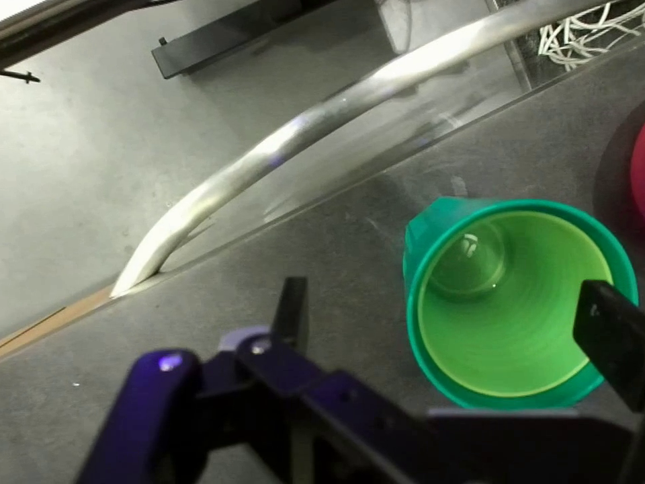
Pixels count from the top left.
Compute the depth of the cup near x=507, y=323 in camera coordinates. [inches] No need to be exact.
9 inches

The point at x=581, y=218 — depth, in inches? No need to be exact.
7 inches

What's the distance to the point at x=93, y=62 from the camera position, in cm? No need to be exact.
111 centimetres

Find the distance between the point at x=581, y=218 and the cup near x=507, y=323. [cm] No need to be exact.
8 centimetres

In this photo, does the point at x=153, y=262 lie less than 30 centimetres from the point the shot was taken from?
no

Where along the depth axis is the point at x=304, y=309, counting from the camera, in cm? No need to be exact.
14 centimetres

